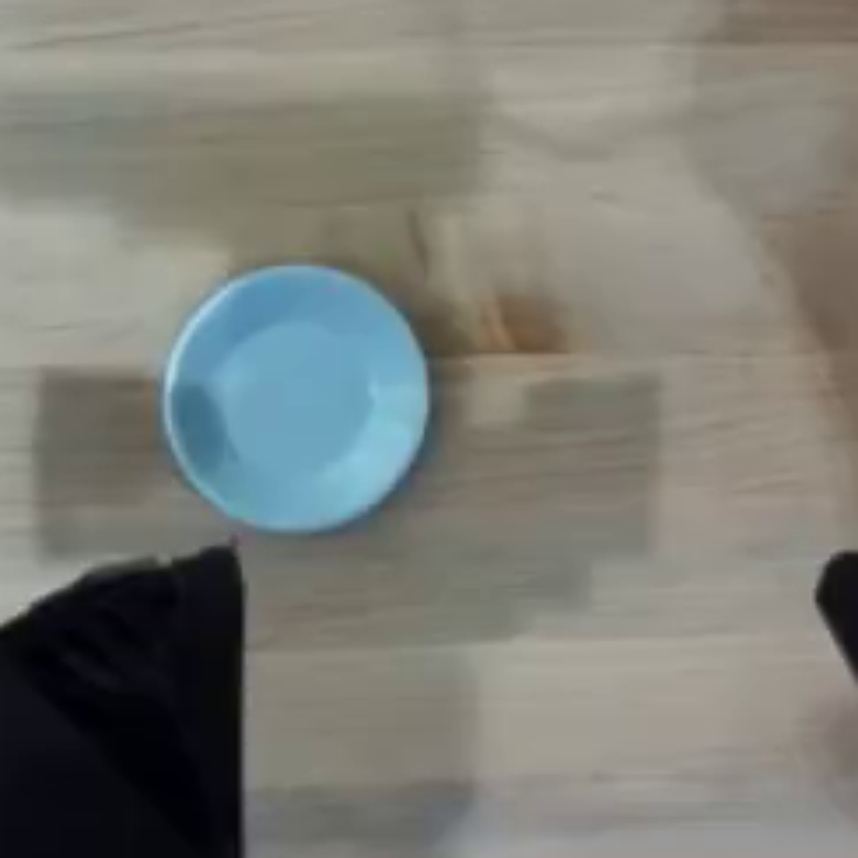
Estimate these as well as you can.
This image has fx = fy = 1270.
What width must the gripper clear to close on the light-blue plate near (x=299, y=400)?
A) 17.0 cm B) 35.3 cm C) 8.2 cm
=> C) 8.2 cm
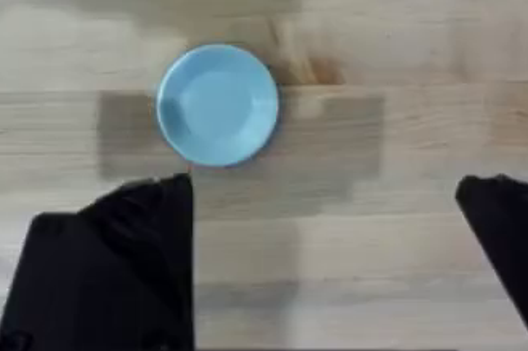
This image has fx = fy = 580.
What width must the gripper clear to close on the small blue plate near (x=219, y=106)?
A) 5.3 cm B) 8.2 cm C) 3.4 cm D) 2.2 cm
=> B) 8.2 cm
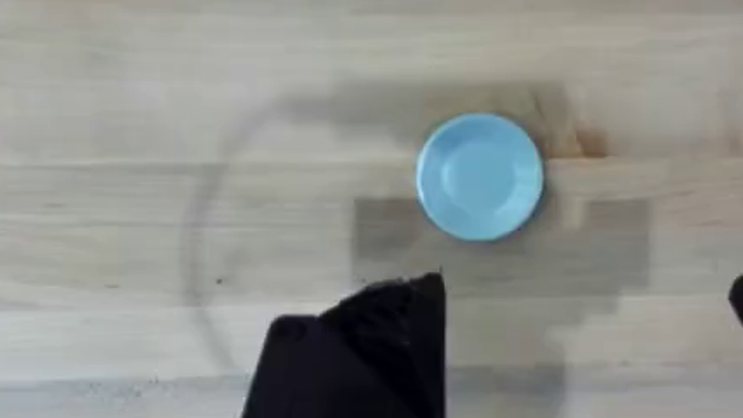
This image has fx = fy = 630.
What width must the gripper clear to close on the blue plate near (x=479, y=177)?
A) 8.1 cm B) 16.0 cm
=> A) 8.1 cm
